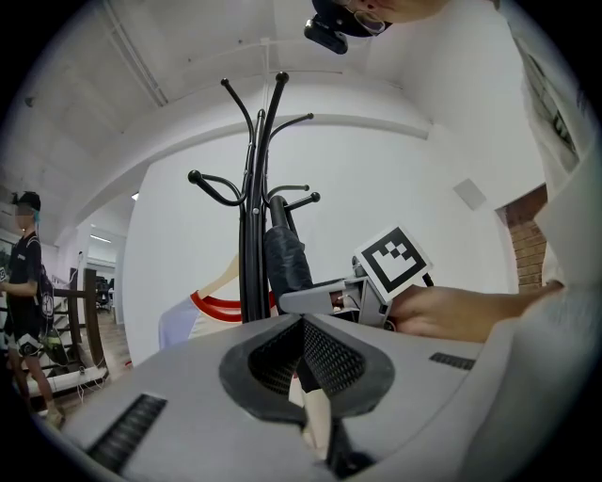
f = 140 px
Locate the umbrella and estimate the distance from the camera (cm). Format: JSON
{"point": [285, 260], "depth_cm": 21}
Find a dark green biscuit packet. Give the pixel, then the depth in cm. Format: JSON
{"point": null, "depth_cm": null}
What depth would a depth sensor at the camera report for the spot at pixel 229,155 (cm)? Roughly is fine. Format: JSON
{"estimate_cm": 74}
